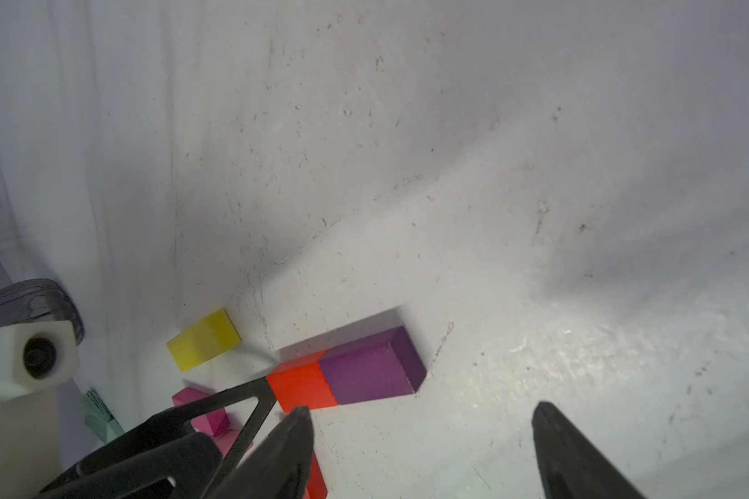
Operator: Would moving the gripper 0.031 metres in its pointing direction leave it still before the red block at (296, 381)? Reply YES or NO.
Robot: YES
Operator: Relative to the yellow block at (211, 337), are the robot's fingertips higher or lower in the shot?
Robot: In the shot, the robot's fingertips appear lower than the yellow block at (211, 337).
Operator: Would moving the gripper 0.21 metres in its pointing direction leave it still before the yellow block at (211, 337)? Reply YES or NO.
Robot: NO
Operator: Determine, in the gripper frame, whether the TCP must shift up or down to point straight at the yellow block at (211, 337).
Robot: The gripper should go down.
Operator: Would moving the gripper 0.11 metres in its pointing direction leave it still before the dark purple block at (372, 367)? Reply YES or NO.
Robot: NO
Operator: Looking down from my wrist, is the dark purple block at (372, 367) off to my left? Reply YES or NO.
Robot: YES
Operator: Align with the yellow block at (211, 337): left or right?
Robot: Left for the yellow block at (211, 337).
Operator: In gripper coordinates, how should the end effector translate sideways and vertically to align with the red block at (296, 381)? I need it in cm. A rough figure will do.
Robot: Move the gripper 8 centimetres to the left and 7 centimetres down.
